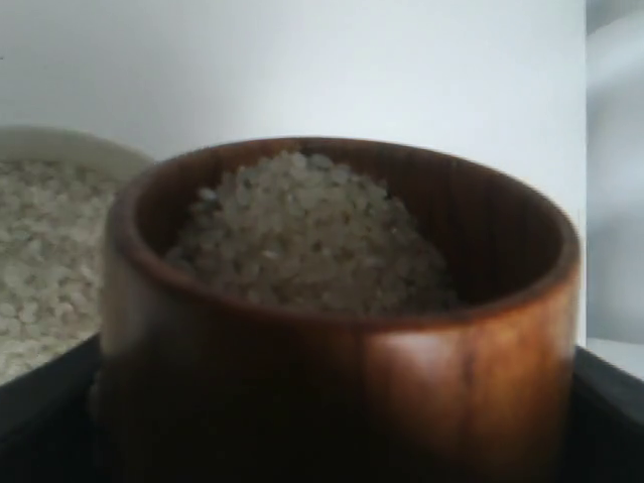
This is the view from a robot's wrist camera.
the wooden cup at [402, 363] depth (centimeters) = 5.7
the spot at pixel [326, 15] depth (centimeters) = 30.2
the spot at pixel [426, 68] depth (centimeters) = 36.3
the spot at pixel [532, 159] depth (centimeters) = 45.4
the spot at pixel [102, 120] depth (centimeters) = 20.7
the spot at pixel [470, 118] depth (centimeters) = 39.3
